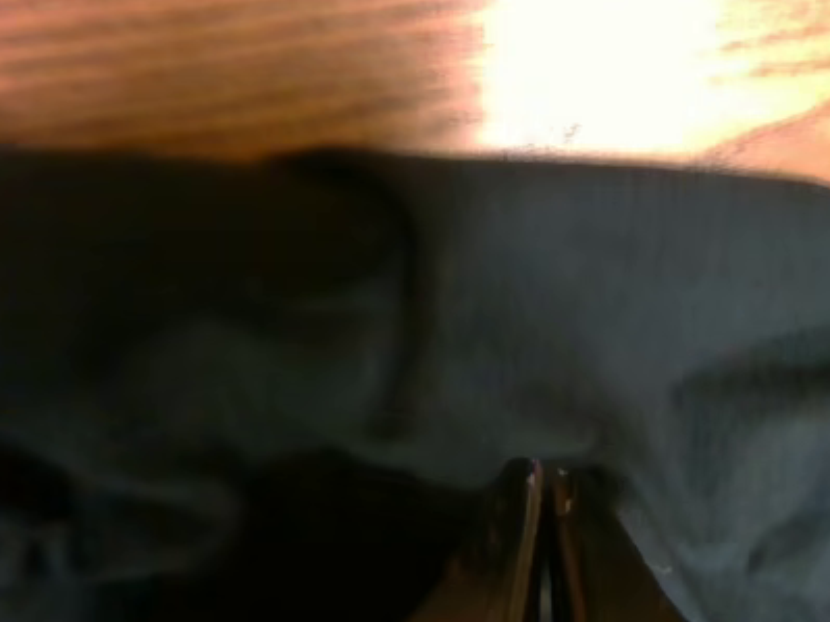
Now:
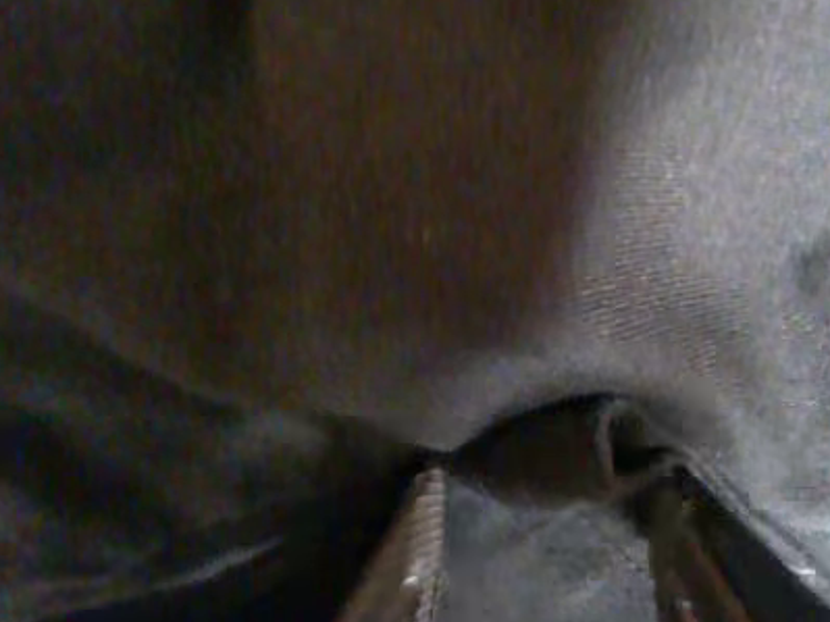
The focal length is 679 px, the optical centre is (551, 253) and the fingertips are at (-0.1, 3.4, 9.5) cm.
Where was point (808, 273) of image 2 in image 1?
[677, 397]
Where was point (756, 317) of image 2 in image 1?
[649, 423]
